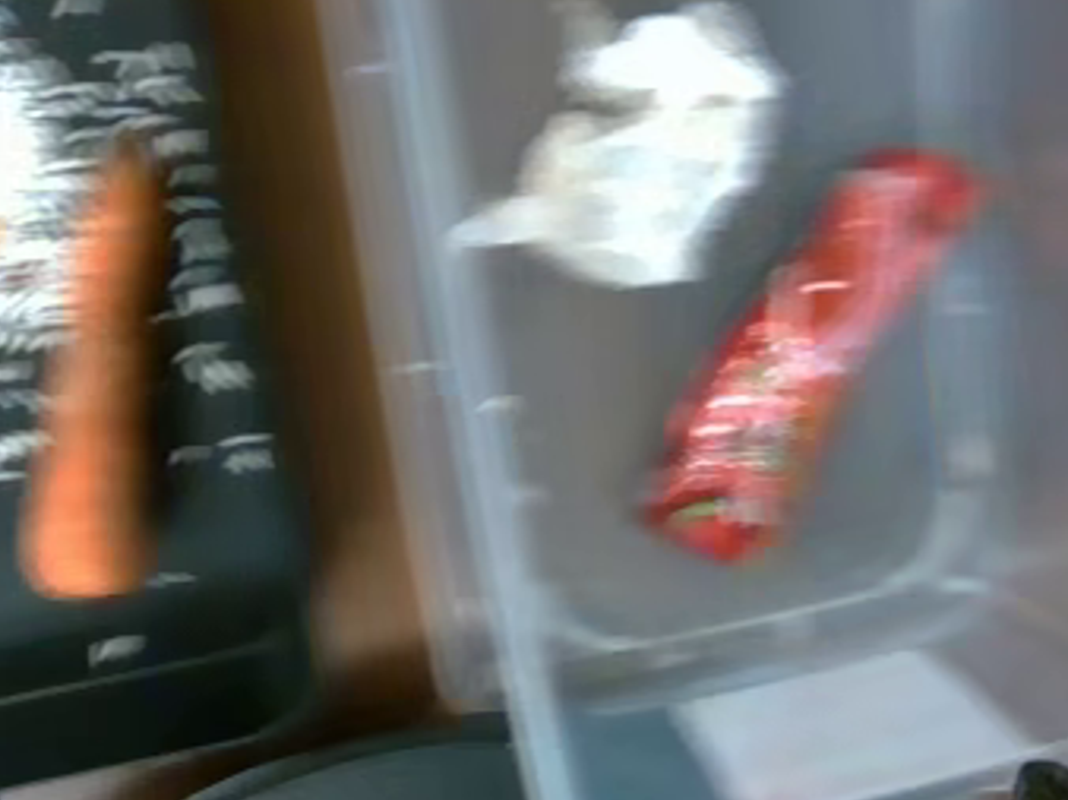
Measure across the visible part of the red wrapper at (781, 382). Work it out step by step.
Real size ≈ 13.8 cm
Edge pixels: (685, 542), (921, 152)
Apparent size = √((921 - 685)² + (542 - 152)²) = 456 px
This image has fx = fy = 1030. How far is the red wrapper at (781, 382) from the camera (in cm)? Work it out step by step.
Depth = focal length · real size / apparent size = 1030 · 13.8 / 456 = 31.2 cm
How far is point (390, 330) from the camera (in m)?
0.304
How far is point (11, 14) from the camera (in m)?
0.267
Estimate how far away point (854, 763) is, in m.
0.272
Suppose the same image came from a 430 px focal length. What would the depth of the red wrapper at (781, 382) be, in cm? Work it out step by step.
Depth = focal length · real size / apparent size = 430 · 13.8 / 456 = 13.0 cm
